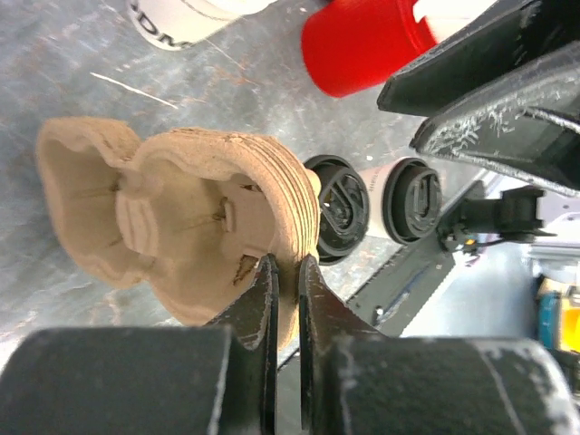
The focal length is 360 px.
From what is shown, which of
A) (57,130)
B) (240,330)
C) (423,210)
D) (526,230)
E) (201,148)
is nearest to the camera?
(240,330)

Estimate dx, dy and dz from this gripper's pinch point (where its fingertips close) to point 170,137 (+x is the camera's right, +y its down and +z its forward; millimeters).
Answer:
(-53, -54, 6)

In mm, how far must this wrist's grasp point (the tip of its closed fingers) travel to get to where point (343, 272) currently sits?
324

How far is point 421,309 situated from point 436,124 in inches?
20.71

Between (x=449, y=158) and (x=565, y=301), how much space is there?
1014 mm

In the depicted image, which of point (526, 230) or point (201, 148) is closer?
point (201, 148)

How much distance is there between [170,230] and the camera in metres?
0.19

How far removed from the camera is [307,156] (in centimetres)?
42.3

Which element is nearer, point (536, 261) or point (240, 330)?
point (240, 330)

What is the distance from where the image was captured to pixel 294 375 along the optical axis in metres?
0.05

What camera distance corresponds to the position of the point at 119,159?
0.18m

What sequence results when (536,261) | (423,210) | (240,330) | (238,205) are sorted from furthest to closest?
(536,261) → (423,210) → (238,205) → (240,330)

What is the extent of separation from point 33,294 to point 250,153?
224 mm

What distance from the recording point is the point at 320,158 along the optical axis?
27.8 cm

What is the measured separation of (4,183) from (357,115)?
0.39m

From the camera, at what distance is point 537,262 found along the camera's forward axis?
2.998 ft

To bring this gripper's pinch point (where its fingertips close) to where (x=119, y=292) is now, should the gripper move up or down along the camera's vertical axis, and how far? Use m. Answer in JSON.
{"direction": "down", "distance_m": 0.042}

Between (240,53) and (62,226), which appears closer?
(62,226)

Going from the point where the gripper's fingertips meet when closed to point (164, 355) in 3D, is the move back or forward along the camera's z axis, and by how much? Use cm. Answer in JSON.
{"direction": "back", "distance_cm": 11.7}

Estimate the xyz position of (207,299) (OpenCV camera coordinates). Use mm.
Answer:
(-44, 41, 179)

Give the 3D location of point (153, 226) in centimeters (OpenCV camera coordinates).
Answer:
(-7.2, 0.4, 17.9)

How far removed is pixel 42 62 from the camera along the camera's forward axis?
25.7cm

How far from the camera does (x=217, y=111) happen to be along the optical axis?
348mm

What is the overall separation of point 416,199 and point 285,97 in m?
0.18

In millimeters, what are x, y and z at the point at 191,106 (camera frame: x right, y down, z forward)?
(-97, -105, 331)

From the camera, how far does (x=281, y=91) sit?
397 millimetres

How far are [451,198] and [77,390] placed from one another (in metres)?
0.69
